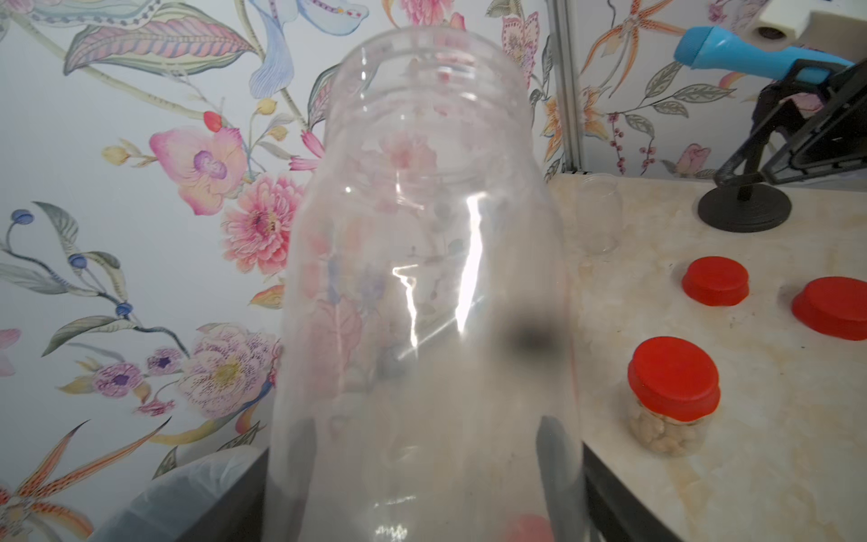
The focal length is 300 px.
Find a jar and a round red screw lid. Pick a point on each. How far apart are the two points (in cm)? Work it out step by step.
Jar: at (673, 401), depth ≈ 27.7 cm
Round red screw lid: at (715, 283), depth ≈ 43.1 cm
Gap in the image plane ≈ 20.5 cm
Depth gap = 43.1 − 27.7 = 15.4 cm
Total distance = √(gap in the image plane² + depth gap²) = √(20.5² + 15.4²) = 25.6 cm
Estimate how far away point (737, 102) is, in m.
0.561
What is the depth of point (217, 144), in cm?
34.1
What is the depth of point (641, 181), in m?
0.667
